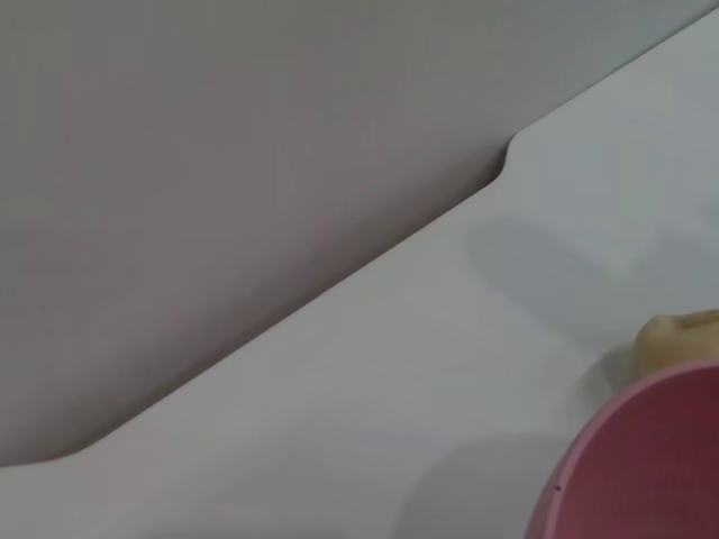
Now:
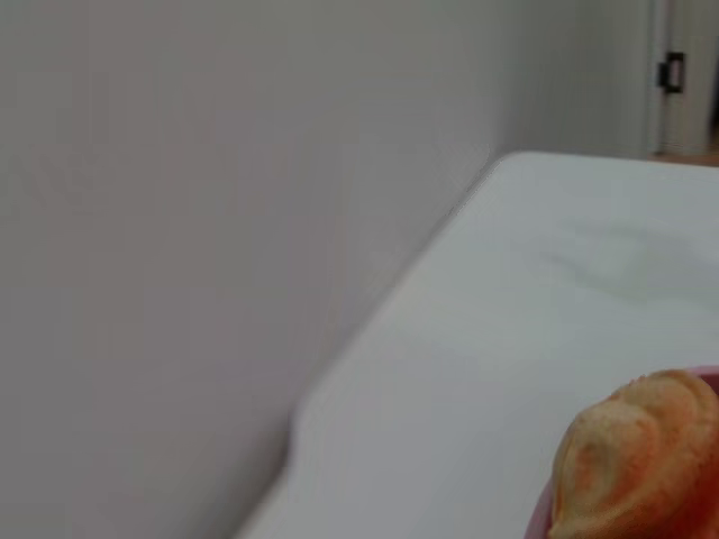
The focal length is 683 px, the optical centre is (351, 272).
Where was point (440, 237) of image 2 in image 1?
[669, 32]
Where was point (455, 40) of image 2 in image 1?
out of view
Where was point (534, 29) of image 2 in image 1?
out of view
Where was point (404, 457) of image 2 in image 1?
[602, 196]
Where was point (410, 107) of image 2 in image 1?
out of view
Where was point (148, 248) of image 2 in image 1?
out of view
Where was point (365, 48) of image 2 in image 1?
out of view
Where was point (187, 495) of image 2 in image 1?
[424, 155]
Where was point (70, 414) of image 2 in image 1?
[396, 31]
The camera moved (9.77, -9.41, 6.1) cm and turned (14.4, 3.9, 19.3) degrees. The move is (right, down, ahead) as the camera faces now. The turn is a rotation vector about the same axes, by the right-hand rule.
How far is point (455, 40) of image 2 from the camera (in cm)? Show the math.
Same point in image 1: out of view, so can't triangulate
Depth ≈ 57.1 cm
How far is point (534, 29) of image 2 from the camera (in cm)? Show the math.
Same point in image 1: out of view, so can't triangulate
Depth ≈ 71.4 cm
